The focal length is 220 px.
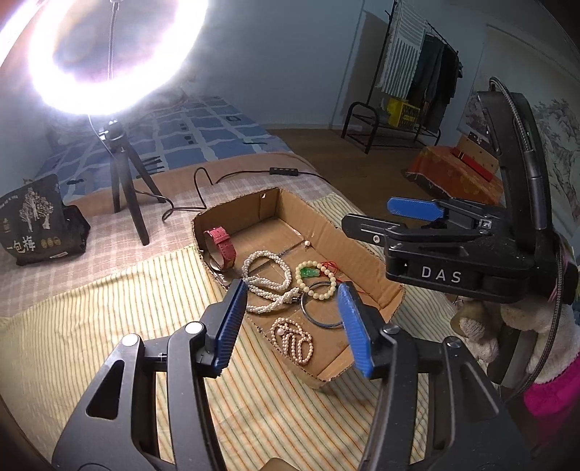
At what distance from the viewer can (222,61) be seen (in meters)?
1.147

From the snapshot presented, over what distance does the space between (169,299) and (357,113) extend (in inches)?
85.16

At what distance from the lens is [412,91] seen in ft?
5.399

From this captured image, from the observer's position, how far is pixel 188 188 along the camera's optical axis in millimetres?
429

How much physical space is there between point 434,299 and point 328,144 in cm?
158.4

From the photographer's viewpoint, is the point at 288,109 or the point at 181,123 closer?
the point at 181,123

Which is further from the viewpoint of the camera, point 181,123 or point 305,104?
point 305,104

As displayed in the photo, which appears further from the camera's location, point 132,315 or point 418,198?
point 418,198

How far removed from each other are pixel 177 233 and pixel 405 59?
6.907 feet

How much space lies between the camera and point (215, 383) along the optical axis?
18.9 cm

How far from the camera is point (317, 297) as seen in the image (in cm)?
28.3

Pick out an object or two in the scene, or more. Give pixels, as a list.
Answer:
- black snack bag (33, 221)

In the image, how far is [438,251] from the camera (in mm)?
95

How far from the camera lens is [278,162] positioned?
57.2 cm

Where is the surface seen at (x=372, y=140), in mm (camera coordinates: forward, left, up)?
(1605, -649, 711)

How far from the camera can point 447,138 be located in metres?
2.329

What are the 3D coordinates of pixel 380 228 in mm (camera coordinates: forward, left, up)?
(141, -59, 1)

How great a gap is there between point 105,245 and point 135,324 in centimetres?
16.9
